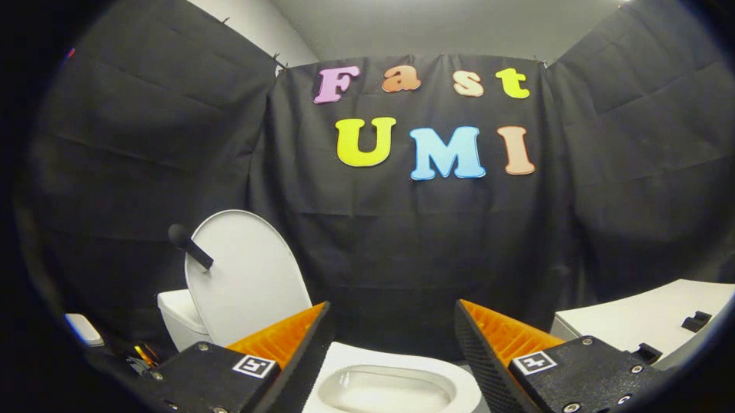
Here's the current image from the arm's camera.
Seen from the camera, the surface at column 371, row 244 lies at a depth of 1.16 m.
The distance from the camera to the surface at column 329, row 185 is 1.22 m.
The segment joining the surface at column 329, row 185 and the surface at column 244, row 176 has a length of 0.49 m.
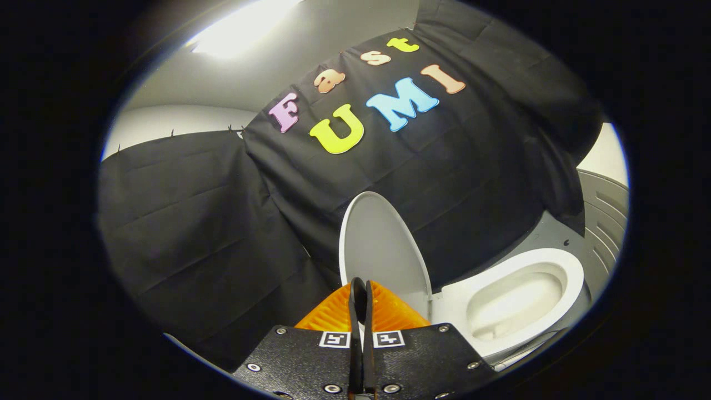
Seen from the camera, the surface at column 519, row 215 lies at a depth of 0.90 m.
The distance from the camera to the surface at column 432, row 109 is 0.86 m.
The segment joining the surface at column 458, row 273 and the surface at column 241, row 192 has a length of 1.56 m.
